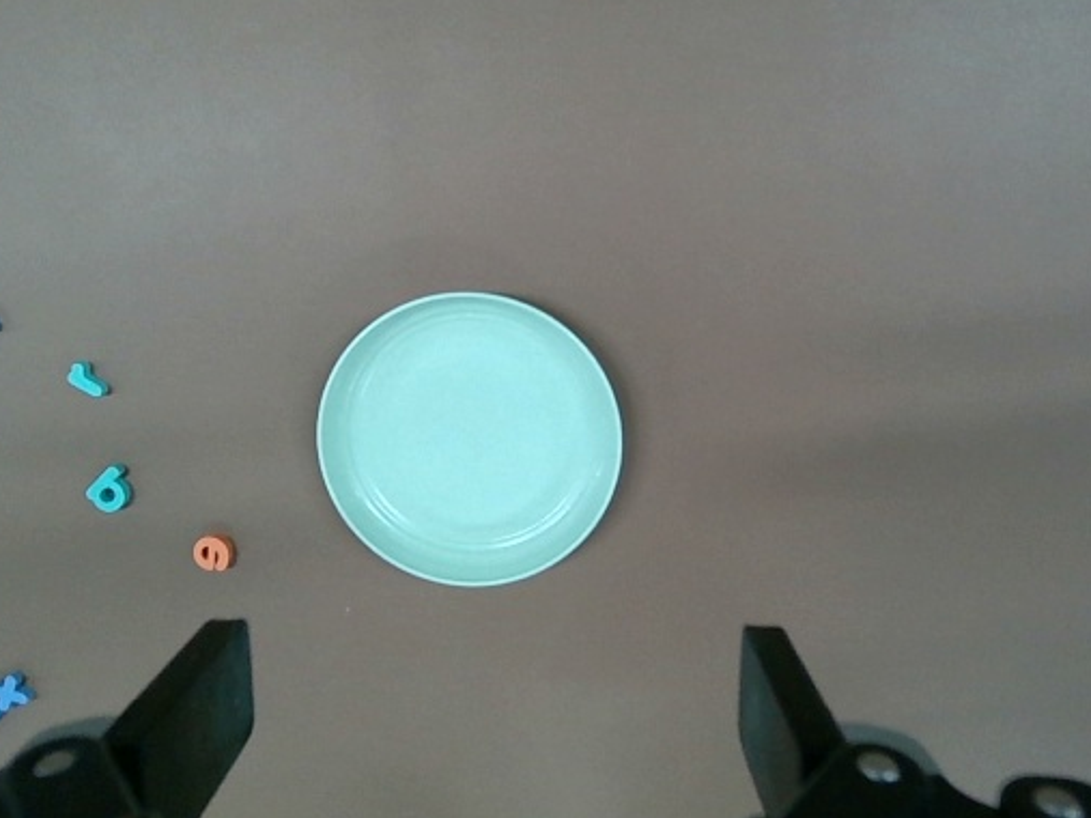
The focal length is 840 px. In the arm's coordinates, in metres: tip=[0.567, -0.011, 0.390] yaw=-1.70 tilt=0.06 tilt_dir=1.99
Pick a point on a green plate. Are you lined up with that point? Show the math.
Green plate: pixel (470, 414)
Going straight down, the gripper lands at: (567, 348)
Offset right in the picture ≈ -0.067 m
Offset up in the picture ≈ -0.048 m
Picture right, in the arm's axes = (cos(yaw), sin(yaw)) = (cos(-1.70), sin(-1.70)) = (-0.129, -0.992)
Picture up, in the arm's axes = (-sin(yaw), cos(yaw)) = (0.992, -0.129)
Move = offset right · picture right + offset up · picture up = -0.067 · (-0.129, -0.992) + (-0.048) · (0.992, -0.129) = (-0.039, 0.073) m
Goal = tip + move = (0.567, -0.011) + (-0.039, 0.073) = (0.528, 0.062) m
Distance to move = √((-0.039)² + 0.073²) = 0.083 m
Lined up (within 0.02 m)? 0.083 ≥ 0.02, so no
